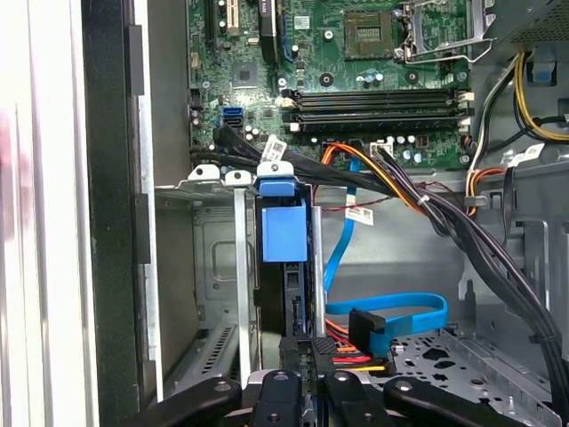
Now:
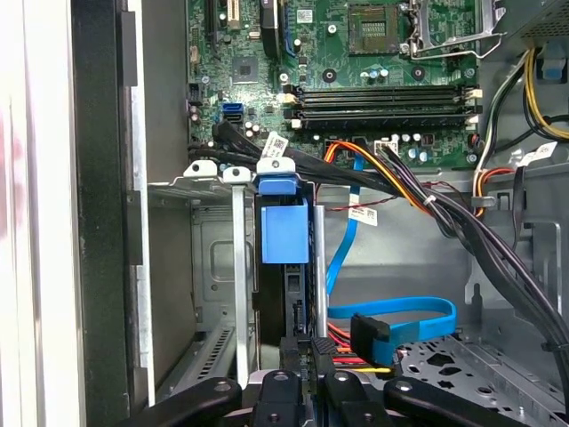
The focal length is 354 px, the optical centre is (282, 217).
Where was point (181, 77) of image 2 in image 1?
[183, 83]
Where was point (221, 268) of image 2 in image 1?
[223, 267]
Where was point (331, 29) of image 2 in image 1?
[327, 35]
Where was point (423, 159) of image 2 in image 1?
[418, 160]
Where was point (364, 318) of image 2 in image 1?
[361, 312]
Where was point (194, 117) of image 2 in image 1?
[195, 122]
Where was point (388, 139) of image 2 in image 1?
[384, 141]
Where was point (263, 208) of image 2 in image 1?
[264, 209]
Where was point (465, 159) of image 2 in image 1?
[458, 160]
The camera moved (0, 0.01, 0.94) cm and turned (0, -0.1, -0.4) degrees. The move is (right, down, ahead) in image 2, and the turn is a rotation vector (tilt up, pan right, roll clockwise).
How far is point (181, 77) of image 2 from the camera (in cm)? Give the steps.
Match in image 1: (183, 83)
Lens distortion: small
With the camera's turn undone = (183, 83) rotated by (0, 0.1, 0.4) degrees = (185, 82)
Disparity in y = 82 - 77 = 5 px, too small to triangulate
Depth: about 28.1 cm
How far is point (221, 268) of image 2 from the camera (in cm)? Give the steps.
Match in image 1: (223, 267)
Lens distortion: small
With the camera's turn undone = (223, 267) rotated by (0, 0.1, 0.4) degrees = (223, 267)
Disparity in x = 223 - 221 = 2 px, too small to triangulate
Depth: about 31.4 cm
